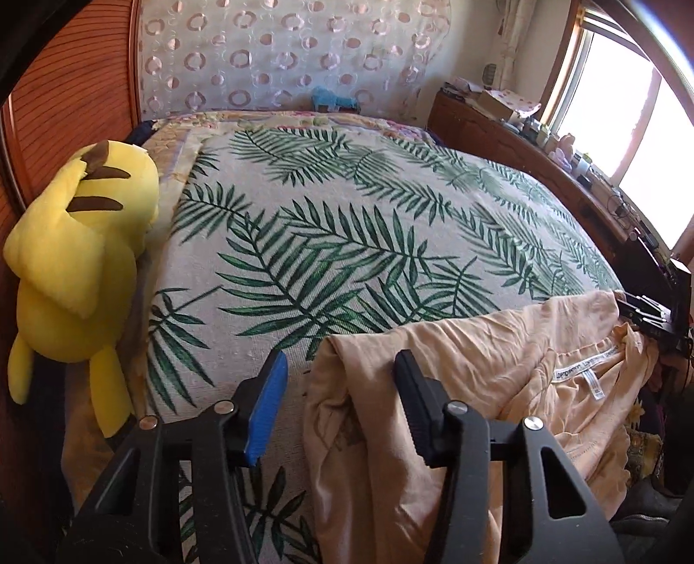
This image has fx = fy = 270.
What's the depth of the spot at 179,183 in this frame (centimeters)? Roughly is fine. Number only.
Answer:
55
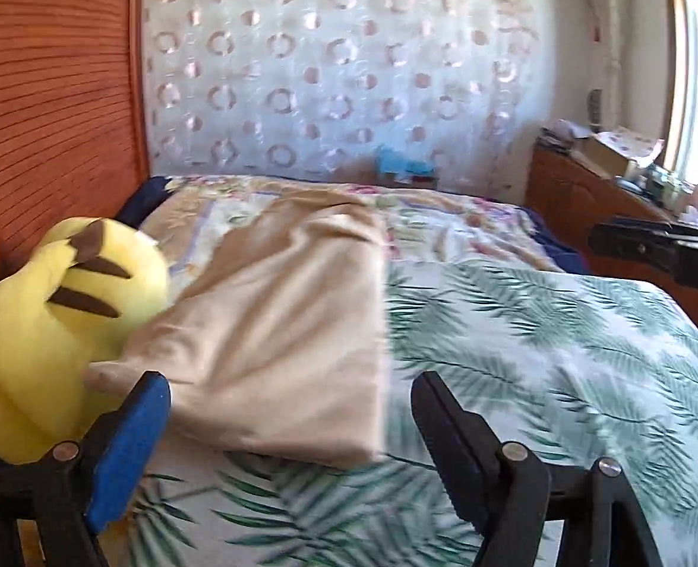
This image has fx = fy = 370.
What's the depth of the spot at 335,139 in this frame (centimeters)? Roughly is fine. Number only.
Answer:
189
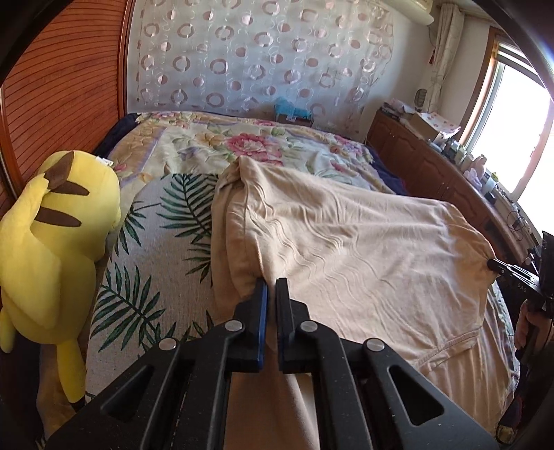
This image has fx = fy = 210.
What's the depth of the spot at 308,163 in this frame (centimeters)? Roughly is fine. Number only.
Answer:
91
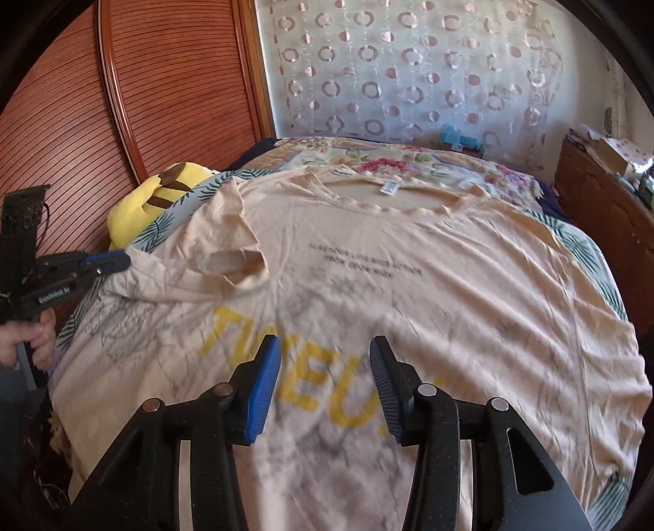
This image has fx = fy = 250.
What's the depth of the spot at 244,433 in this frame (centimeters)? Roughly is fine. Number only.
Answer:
6
